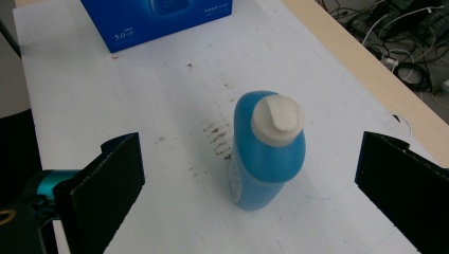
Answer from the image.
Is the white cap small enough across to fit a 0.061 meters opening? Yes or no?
yes
